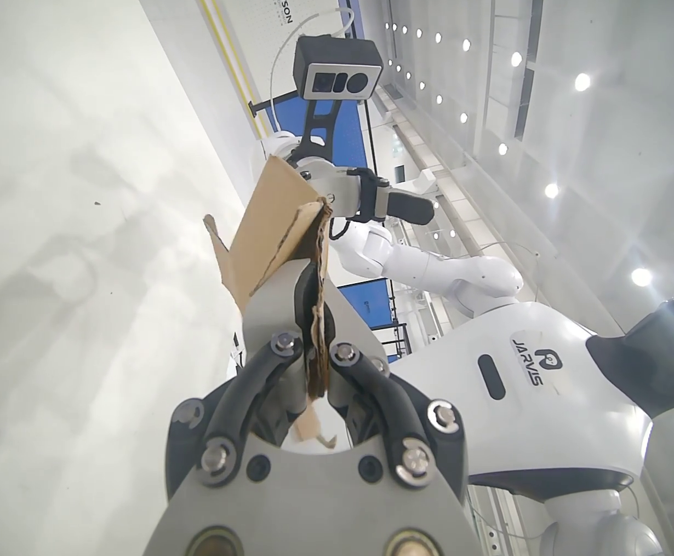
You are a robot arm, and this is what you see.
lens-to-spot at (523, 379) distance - 14.5 inches
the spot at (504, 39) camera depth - 155.9 inches
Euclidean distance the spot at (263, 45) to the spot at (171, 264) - 110.2 inches
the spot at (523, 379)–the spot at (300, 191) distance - 16.2 inches
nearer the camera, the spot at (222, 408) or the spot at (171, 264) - The spot at (222, 408)
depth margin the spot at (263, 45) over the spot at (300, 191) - 83.3 inches
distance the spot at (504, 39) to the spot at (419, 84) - 103.5 inches
